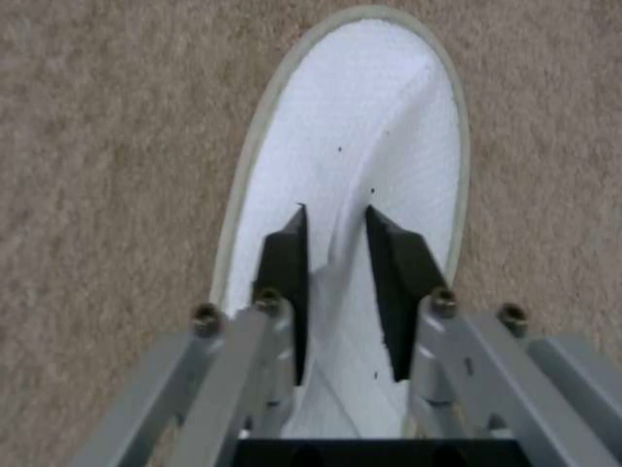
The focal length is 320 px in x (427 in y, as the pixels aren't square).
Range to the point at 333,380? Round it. The distance between the lens and the point at 333,380 is 14 centimetres.
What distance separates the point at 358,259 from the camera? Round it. The point at 358,259 is at a depth of 14 centimetres.
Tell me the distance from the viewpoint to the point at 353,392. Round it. From the viewpoint of this photo, the point at 353,392 is 14 centimetres away.
